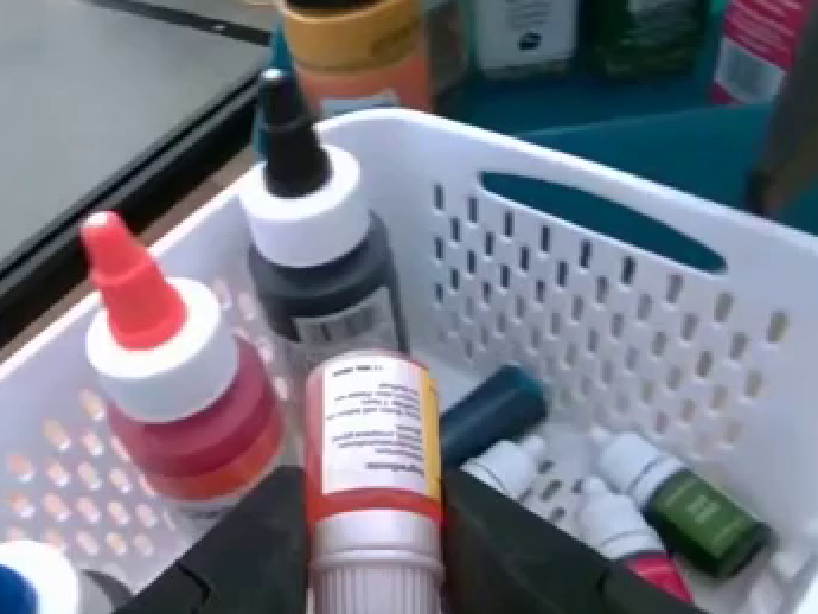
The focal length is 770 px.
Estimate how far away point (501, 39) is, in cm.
32.8
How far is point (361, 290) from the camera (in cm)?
17.7
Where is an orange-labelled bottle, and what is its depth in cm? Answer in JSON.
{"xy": [373, 397], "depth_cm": 10.2}
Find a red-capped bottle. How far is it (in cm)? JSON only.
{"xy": [193, 406], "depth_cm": 14.9}
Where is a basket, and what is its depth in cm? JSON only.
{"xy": [774, 361], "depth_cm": 16.4}
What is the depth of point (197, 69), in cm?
217.9
